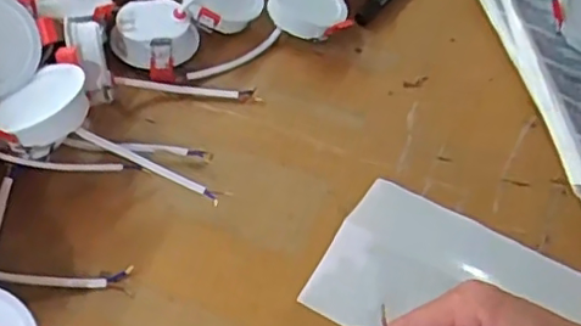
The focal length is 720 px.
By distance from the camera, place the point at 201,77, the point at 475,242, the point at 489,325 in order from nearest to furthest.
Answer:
the point at 489,325, the point at 475,242, the point at 201,77

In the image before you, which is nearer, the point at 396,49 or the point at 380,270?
the point at 380,270

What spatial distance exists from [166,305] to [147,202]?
8.3 cm

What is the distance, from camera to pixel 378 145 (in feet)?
1.813

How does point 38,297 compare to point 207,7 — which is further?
point 207,7

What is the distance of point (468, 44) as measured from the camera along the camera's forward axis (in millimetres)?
646

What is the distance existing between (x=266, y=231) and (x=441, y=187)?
0.139m

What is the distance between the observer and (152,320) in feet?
1.480

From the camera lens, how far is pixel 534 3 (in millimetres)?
640

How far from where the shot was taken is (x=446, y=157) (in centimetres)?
55.5

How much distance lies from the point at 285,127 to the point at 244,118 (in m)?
0.036

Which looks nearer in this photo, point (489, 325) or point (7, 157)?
point (489, 325)

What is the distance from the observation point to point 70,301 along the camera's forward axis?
45.8 cm

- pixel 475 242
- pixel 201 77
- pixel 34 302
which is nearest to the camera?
pixel 34 302

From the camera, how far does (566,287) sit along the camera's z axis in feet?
1.608

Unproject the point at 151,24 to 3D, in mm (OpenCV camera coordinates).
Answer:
(-115, -114, 593)

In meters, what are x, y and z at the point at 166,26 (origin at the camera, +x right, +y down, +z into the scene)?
(-0.103, -0.113, 0.595)

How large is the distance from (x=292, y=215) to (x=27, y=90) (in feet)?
0.671

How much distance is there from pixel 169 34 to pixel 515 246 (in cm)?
31.8

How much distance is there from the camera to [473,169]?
0.551 m

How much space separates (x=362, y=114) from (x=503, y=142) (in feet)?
0.375

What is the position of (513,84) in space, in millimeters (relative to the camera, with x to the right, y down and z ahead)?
(191, -67, 618)

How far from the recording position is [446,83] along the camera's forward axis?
61.7 centimetres
